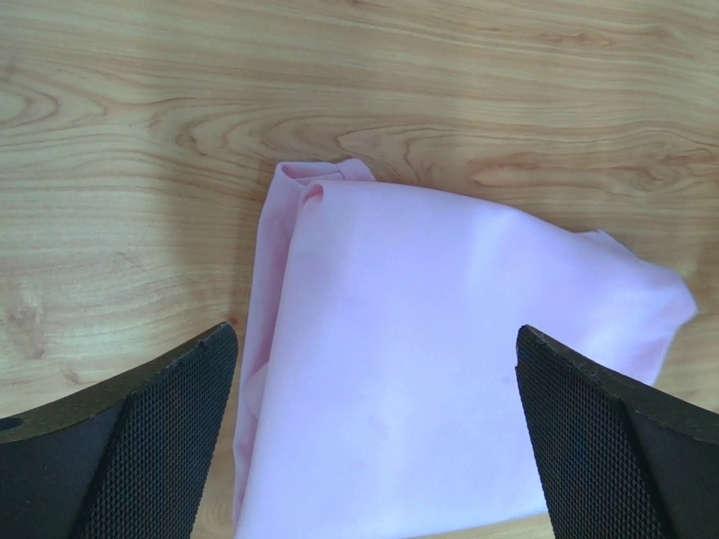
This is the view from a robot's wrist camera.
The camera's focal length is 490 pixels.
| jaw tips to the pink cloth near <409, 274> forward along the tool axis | 7.0 cm |
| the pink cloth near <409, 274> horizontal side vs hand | right |
